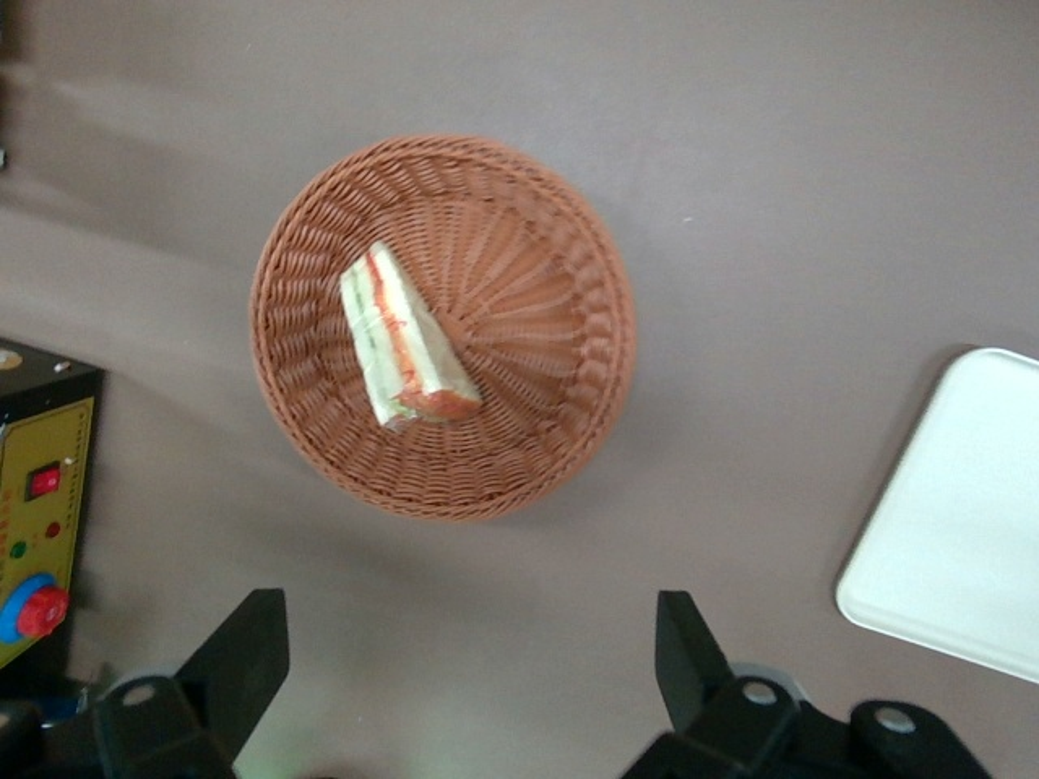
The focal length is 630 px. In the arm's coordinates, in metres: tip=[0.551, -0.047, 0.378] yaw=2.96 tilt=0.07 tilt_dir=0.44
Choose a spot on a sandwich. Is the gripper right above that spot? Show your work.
Sandwich: at (403, 341)
Where the gripper would land: (532, 370)
Gap right in the picture ≈ -0.085 m
Gap up in the picture ≈ 0.034 m
Picture right, in the arm's axes = (cos(yaw), sin(yaw)) = (cos(2.96), sin(2.96)) = (-0.984, 0.181)
Picture up, in the arm's axes = (-sin(yaw), cos(yaw)) = (-0.181, -0.984)
Move = gap right × picture right + gap up × picture up = -0.085 × (-0.984, 0.181) + 0.034 × (-0.181, -0.984) = (0.077, -0.049) m
Goal = tip + move = (0.551, -0.047) + (0.077, -0.049) = (0.628, -0.096) m
Distance to move = √(0.077² + (-0.049)²) = 0.091 m
Lined up (within 0.02 m)? 0.091 ≥ 0.02, so no
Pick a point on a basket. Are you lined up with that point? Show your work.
Basket: at (536, 325)
Where the gripper would land: (532, 370)
Gap right in the picture ≈ 0.003 m
Gap up in the picture ≈ 0.037 m
Picture right, in the arm's axes = (cos(yaw), sin(yaw)) = (cos(2.96), sin(2.96)) = (-0.984, 0.181)
Picture up, in the arm's axes = (-sin(yaw), cos(yaw)) = (-0.181, -0.984)
Move = gap right × picture right + gap up × picture up = 0.003 × (-0.984, 0.181) + 0.037 × (-0.181, -0.984) = (-0.010, -0.036) m
Goal = tip + move = (0.551, -0.047) + (-0.010, -0.036) = (0.541, -0.083) m
Distance to move = √((-0.010)² + (-0.036)²) = 0.037 m
Lined up (within 0.02 m)? 0.037 ≥ 0.02, so no
